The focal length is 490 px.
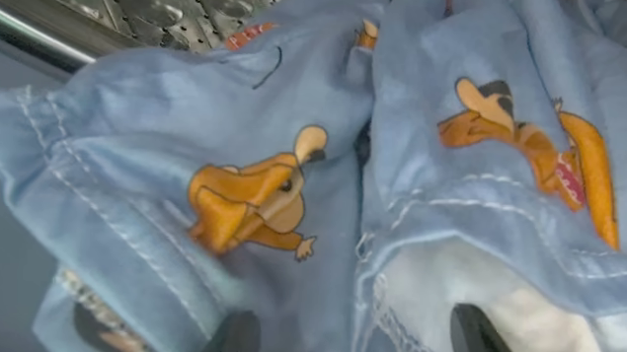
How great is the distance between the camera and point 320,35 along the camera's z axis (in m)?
0.131

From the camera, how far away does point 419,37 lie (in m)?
0.128

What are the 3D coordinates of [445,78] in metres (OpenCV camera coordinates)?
(0.032, -0.024, 0.119)

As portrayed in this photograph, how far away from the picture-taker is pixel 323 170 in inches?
4.51

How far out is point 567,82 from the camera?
0.122 metres

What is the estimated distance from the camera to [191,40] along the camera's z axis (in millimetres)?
281

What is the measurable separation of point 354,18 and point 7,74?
0.092 meters

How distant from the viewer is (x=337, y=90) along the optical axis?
0.383ft

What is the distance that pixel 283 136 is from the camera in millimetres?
115

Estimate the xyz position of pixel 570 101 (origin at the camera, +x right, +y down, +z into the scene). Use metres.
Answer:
(0.066, -0.020, 0.120)

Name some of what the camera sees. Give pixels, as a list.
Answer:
- blue bear-print garment (252, 186)

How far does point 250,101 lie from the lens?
0.120 meters

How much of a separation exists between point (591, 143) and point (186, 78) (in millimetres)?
101

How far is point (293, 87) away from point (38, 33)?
7.7 centimetres
